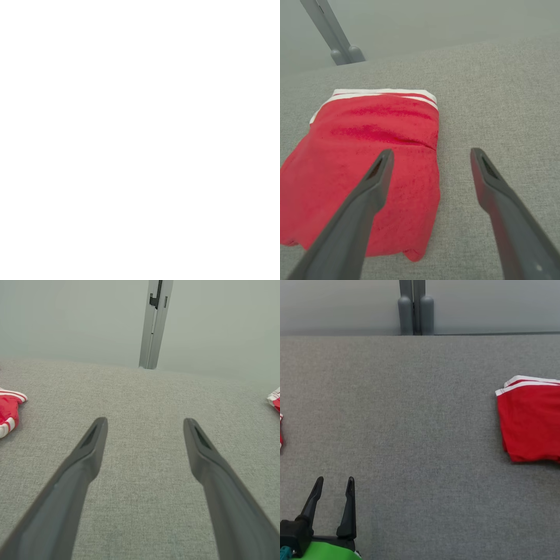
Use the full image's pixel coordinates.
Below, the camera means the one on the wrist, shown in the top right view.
(1) Determine the distance from the folded garment seen at (358, 171) to the point at (446, 112).
Solution: 13.1 centimetres
(2) From this vantage point, how far off is the folded garment seen at (358, 171)?
Solution: 16.3 centimetres
(3) Which is at less depth: the point at (500, 22) or the point at (294, 87)?
Solution: The point at (294, 87)
(4) Compute the depth of the point at (329, 164) in camera coordinates.
Solution: 16.9 centimetres
(5) Checking: how far is the point at (402, 94) from my camera right now?
Solution: 21.6 centimetres
(6) What's the depth of the point at (422, 30) in this frame?
Solution: 61.2 centimetres
